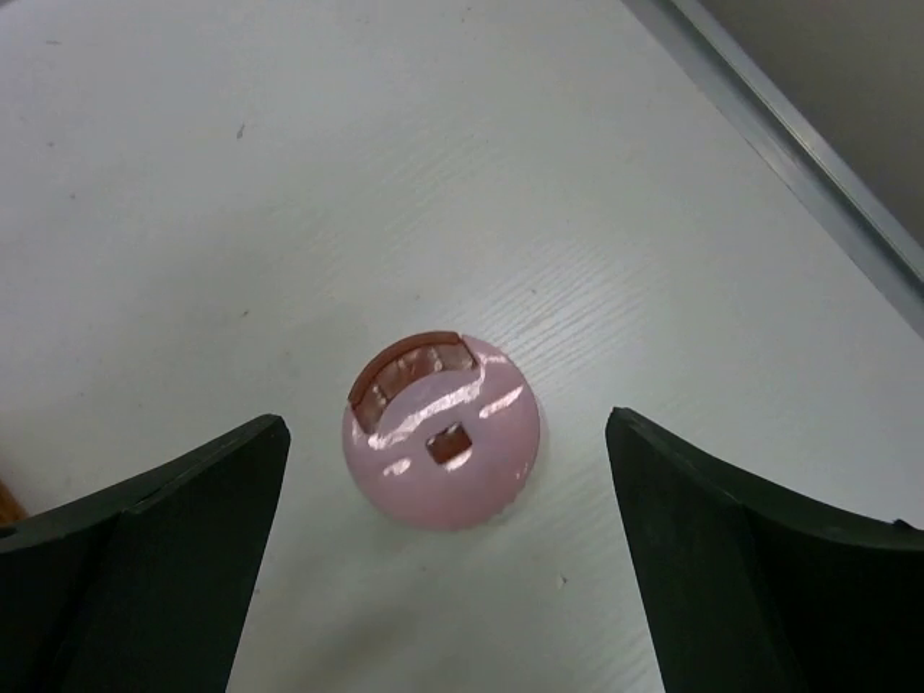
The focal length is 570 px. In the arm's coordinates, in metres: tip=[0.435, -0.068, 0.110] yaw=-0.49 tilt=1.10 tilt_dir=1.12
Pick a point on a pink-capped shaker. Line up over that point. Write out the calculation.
Pink-capped shaker: at (441, 455)
Spot straight below the gripper: (445, 425)
Error right in the image ≈ 0.001 m
Error up in the image ≈ -0.008 m
Image right, in the arm's axes = (cos(yaw), sin(yaw)) = (cos(-0.49), sin(-0.49)) = (0.882, -0.471)
Image up, in the arm's axes = (-sin(yaw), cos(yaw)) = (0.471, 0.882)
Move = error right × image right + error up × image up = 0.001 × (0.882, -0.471) + (-0.008) × (0.471, 0.882) = (-0.003, -0.008) m
Goal = tip + move = (0.435, -0.068) + (-0.003, -0.008) = (0.432, -0.076) m
Distance to move = √((-0.003)² + (-0.008)²) = 0.009 m
Lined up already (within 0.02 m)? 0.009 < 0.02, so yes
